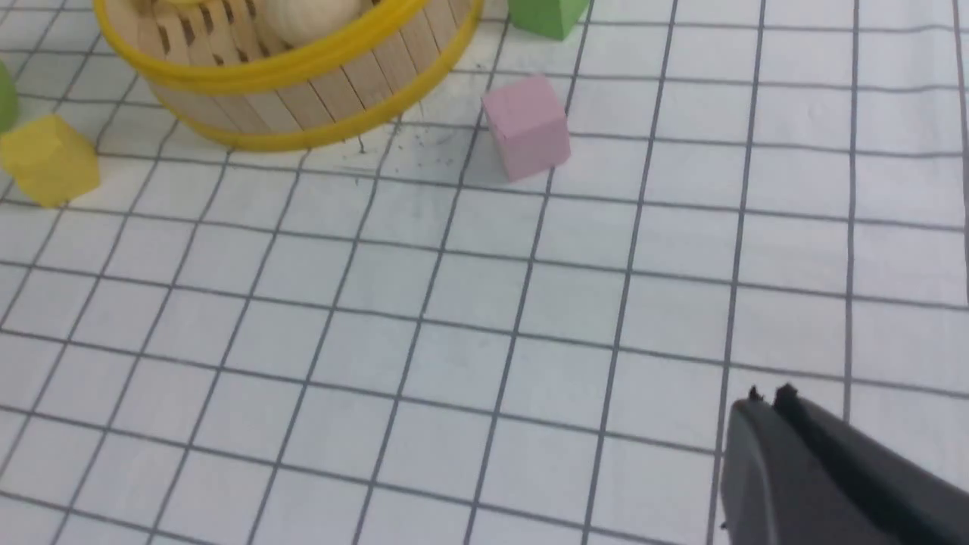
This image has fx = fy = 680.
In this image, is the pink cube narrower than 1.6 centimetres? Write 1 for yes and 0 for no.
0
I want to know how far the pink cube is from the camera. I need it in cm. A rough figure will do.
33
